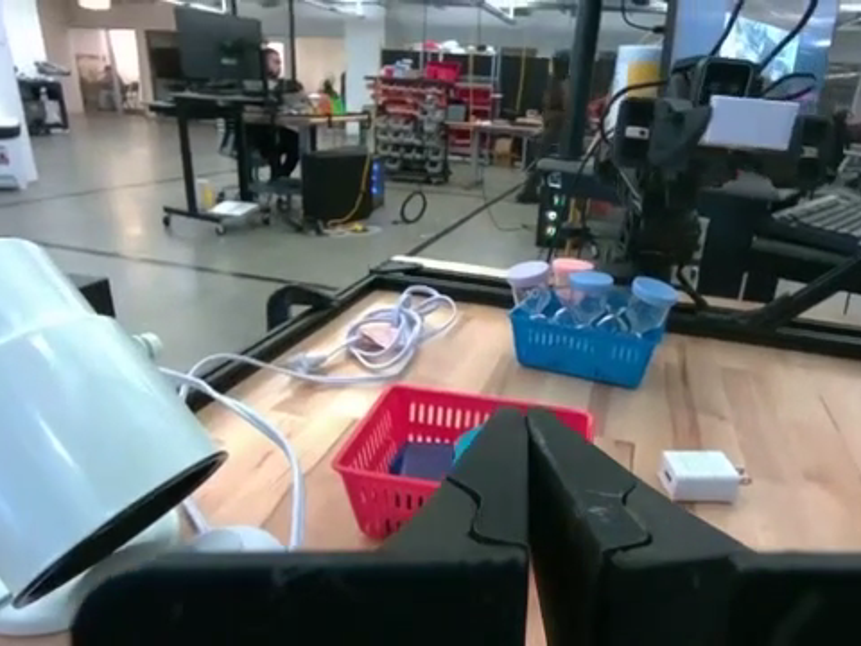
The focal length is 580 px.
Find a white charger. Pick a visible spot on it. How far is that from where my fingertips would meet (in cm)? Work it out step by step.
Where the fingertips would meet: at (529, 430), depth ≈ 11.0 cm
White charger: at (698, 474), depth ≈ 41.3 cm
Forward = object depth - fingertip depth = 41.3 - 11.0 = 30.3 cm
Right of the fingertips ≈ 14.9 cm
Down from the fingertips ≈ 8.5 cm
Straight-line distance = √(forward² + right² + down²) = √(30.3² + 14.9² + 8.5²) = 34.8 cm
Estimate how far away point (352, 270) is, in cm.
352.9
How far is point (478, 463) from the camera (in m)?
0.080
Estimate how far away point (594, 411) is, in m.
0.536
